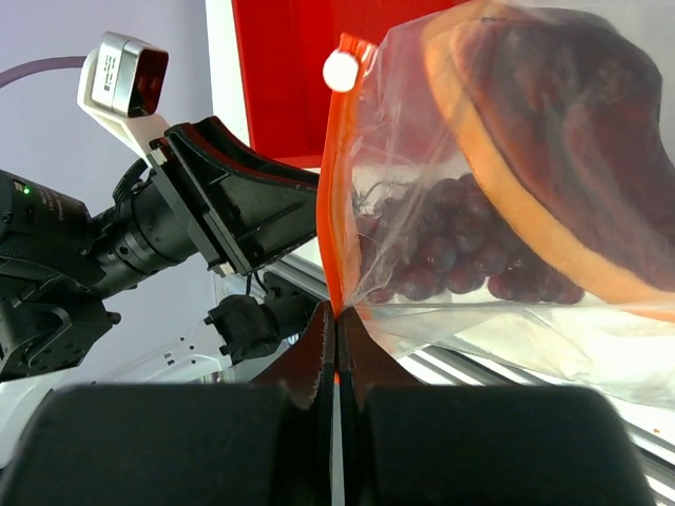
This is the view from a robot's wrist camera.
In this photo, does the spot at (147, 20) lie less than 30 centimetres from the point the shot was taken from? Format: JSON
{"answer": false}
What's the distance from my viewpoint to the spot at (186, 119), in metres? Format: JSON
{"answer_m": 0.736}
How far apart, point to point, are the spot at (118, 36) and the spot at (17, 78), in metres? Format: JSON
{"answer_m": 0.471}
